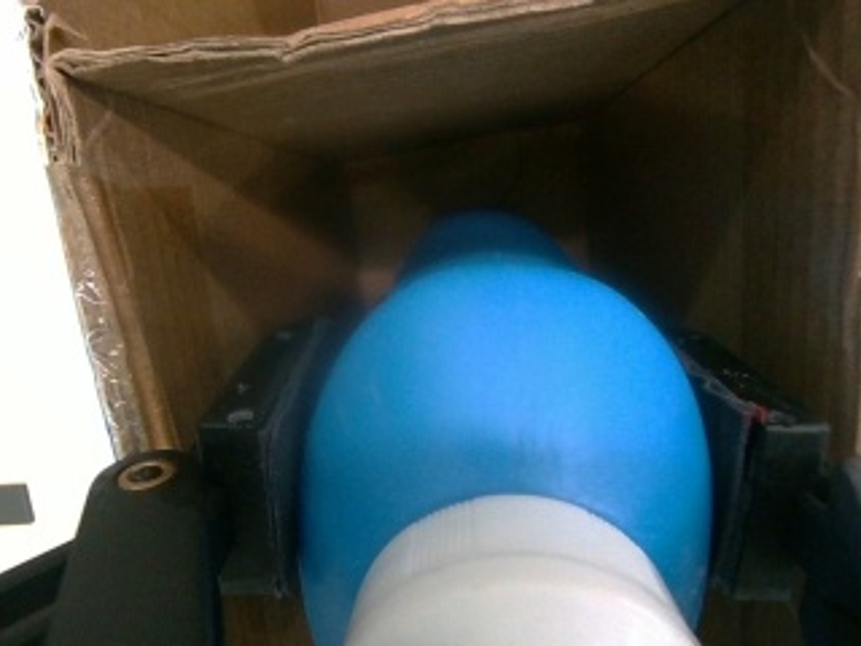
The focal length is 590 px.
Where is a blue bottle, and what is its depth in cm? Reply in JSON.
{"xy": [507, 391], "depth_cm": 6.7}
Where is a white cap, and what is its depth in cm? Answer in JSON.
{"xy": [509, 571], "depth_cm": 5.2}
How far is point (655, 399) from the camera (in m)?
0.071
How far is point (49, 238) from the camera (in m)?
0.261
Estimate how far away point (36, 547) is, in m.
0.295
